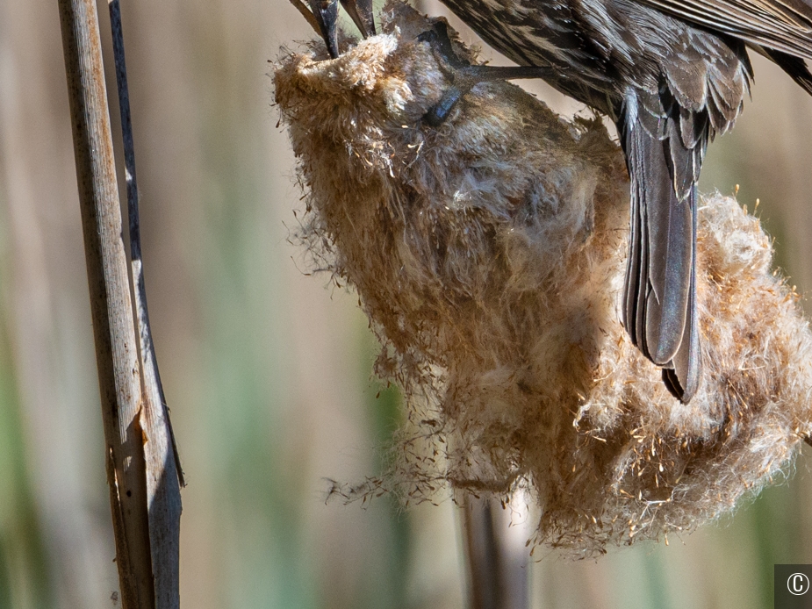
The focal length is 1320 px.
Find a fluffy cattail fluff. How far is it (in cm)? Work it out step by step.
Position in the image: (538, 302)
Edge pixels: (284, 58), (741, 496)
Size in the image = √((741 - 284)² + (496 - 58)²) = 633 px
Physical size ≈ 11.8 cm
Depth = focal length · physical size / size in the image = 1320 · 11.8 / 633 = 24.6 cm
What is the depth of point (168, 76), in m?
0.348
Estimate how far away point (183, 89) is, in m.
0.350
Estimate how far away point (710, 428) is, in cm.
24.3
